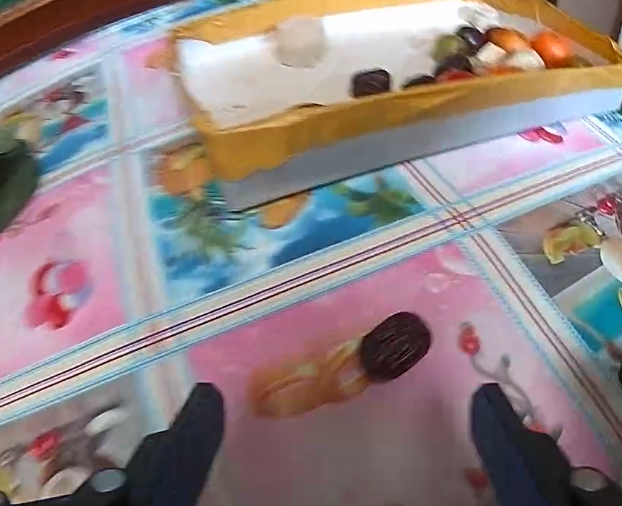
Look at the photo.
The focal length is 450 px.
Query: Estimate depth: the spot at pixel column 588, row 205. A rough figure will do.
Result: Approximately 202 mm
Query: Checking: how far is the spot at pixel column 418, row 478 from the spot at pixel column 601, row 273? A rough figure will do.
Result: Approximately 128 mm
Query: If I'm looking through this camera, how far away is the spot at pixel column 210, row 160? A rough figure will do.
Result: Approximately 191 mm
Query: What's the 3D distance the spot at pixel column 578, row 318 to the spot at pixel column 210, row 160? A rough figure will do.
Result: Approximately 174 mm
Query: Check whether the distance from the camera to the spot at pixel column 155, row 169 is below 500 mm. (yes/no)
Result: Yes
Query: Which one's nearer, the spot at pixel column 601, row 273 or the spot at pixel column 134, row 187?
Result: The spot at pixel column 601, row 273
